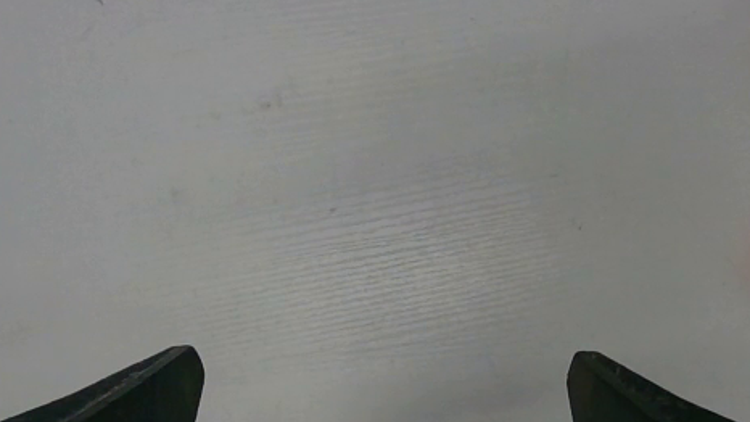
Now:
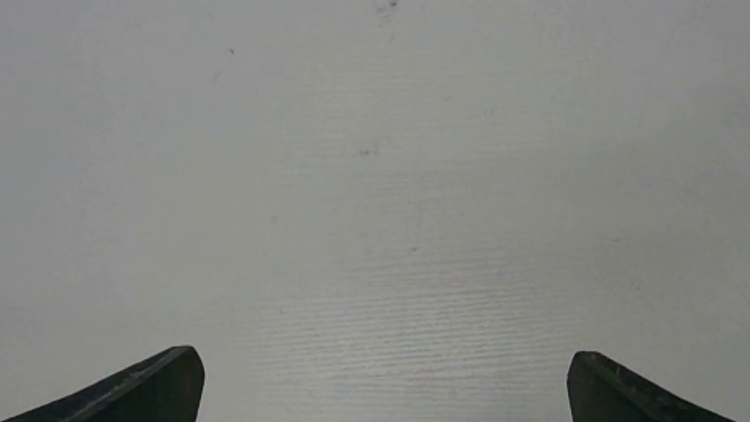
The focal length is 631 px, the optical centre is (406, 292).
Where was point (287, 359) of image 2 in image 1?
[208, 347]
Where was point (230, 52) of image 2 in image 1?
[99, 2]
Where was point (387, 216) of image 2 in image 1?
[299, 176]
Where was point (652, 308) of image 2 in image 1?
[597, 247]
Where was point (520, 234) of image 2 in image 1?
[448, 180]
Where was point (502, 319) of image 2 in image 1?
[437, 277]
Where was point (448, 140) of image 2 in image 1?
[357, 82]
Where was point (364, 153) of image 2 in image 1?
[266, 106]
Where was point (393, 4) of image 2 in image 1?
out of view
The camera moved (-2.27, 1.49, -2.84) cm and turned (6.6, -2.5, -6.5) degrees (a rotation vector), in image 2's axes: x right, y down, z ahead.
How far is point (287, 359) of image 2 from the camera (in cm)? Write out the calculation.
In image 1: (208, 347)
Lens distortion: small
Corrected for the turn = (208, 347) rotated by (-6.6, 2.5, 6.5) degrees = (226, 399)
Shift in x = 226 - 287 = -61 px
Pixels from centre = 226 - 406 = -180 px
Depth = (focal length * move right - pixels from centre * move ahead) / shift = (631 * (-2.27) - (-180) * (-2.84)) / (-61) = (-1432.37 - 511.2) / (-61) = -1943.57 / (-61) = 31.9 cm
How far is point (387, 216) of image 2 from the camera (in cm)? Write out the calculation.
In image 1: (299, 176)
Lens distortion: small
Corrected for the turn = (299, 176) rotated by (-6.6, 2.5, 6.5) degrees = (338, 241)
Shift in x = 338 - 387 = -49 px
Pixels from centre = 338 - 406 = -68 px
Depth = (focal length * move right - pixels from centre * move ahead) / shift = (631 * (-2.27) - (-68) * (-2.84)) / (-49) = (-1432.37 - 193.12) / (-49) = -1625.49 / (-49) = 33.2 cm
